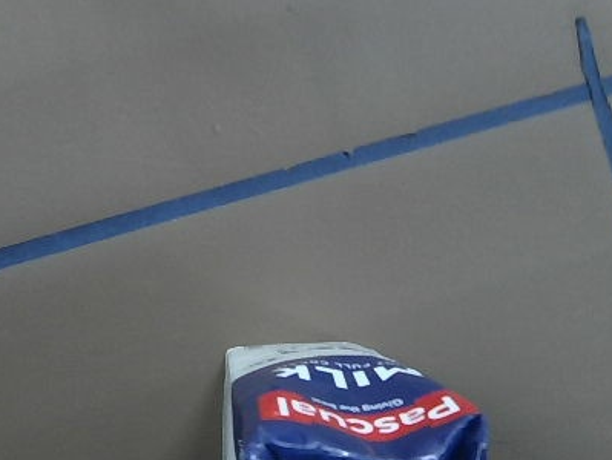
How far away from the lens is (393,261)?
0.357 meters

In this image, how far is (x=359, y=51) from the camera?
36.1 centimetres

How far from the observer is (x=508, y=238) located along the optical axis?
36.3cm

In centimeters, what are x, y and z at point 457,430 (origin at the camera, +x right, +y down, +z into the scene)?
(3.7, 4.9, 17.5)

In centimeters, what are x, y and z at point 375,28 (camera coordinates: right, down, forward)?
(3.5, -10.1, 36.3)

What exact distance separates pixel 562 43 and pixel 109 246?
25.0cm

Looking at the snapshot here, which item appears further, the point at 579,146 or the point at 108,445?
the point at 579,146

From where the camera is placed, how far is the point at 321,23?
360mm

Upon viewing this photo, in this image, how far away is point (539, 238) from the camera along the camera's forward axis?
1.196 feet

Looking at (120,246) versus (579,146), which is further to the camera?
(579,146)

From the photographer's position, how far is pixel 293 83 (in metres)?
0.357

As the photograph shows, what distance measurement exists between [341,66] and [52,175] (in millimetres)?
151

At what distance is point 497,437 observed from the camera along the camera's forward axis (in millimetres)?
357

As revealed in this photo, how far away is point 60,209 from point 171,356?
8.9 centimetres

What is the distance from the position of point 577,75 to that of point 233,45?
0.577ft

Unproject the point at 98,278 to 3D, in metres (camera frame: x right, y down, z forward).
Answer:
(-0.100, 0.023, 0.342)

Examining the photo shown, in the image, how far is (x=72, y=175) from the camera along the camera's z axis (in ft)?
1.128

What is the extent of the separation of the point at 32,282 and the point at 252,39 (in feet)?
0.525

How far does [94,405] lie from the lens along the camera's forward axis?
1.111 ft

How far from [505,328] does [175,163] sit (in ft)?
0.604
